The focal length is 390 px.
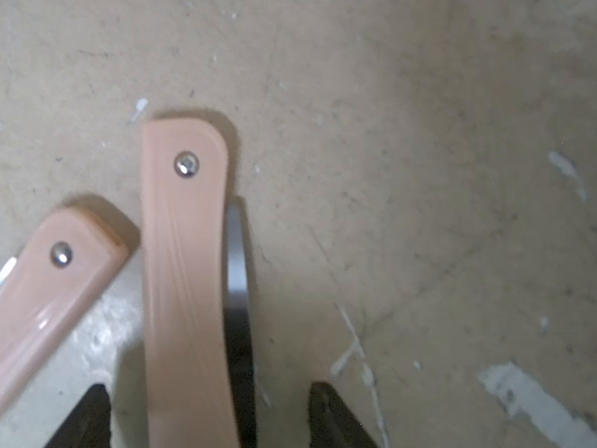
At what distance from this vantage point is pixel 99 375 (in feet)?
0.32

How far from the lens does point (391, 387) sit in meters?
0.11

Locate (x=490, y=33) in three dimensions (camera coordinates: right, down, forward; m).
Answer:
(0.045, -0.044, 0.105)

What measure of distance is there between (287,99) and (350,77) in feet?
0.05

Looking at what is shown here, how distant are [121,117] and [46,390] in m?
0.07

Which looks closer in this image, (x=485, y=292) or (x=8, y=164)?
(x=8, y=164)

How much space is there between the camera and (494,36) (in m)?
0.11

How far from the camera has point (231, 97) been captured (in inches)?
3.80

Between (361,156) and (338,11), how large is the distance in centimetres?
3.4

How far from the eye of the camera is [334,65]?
0.328 ft

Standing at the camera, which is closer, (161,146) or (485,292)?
(161,146)

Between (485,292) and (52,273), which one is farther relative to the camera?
(485,292)

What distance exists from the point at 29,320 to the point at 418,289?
0.10 m

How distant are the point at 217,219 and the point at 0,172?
61mm

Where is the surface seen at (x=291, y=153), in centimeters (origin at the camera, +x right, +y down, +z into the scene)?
(-0.2, -1.7, 10.0)

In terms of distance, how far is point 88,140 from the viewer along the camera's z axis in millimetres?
92

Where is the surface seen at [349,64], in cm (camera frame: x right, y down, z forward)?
(1.2, -3.8, 10.1)

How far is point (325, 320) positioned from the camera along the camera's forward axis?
0.10m

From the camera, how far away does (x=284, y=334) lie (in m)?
0.10

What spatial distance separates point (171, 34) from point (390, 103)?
5.8cm

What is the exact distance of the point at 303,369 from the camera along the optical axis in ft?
0.34
